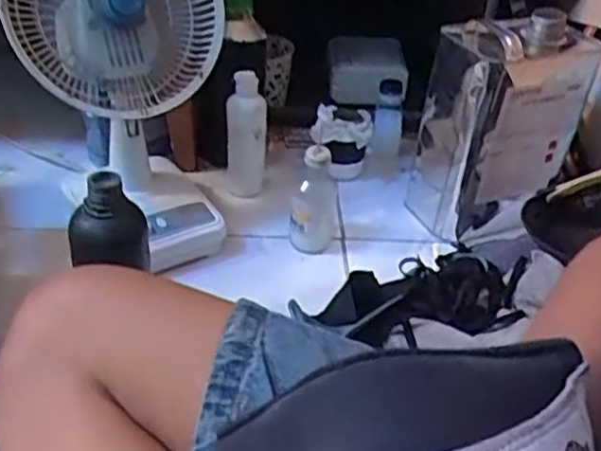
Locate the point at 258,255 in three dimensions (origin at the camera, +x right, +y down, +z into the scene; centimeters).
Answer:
(-4.8, 3.5, 79.6)

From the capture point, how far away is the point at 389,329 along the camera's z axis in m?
0.647

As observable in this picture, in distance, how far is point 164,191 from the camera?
0.791 meters

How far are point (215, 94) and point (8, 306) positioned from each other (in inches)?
12.60

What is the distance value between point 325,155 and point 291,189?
0.157 meters

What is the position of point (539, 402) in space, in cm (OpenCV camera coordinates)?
(5.7, 4.2, 16.6)

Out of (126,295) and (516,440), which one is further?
(126,295)

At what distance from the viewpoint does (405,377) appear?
154mm

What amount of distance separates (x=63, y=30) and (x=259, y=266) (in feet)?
1.053

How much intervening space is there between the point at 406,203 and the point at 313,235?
17.6cm

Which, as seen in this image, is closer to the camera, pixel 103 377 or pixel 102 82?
pixel 103 377

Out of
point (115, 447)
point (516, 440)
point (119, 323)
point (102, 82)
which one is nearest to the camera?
point (516, 440)

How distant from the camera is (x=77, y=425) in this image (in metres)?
0.371

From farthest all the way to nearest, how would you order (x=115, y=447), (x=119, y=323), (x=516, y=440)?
(x=119, y=323) → (x=115, y=447) → (x=516, y=440)

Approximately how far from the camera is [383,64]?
3.646 feet

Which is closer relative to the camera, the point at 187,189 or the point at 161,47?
the point at 161,47

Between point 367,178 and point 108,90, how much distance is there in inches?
15.28

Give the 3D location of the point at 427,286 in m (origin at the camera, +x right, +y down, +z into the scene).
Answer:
(0.124, 0.060, 0.672)

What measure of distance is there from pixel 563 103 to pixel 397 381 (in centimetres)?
70.1

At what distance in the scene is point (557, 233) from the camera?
2.392ft

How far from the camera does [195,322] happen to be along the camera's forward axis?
452 mm

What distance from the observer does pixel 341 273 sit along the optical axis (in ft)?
2.631

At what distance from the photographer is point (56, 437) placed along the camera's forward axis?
0.367 metres
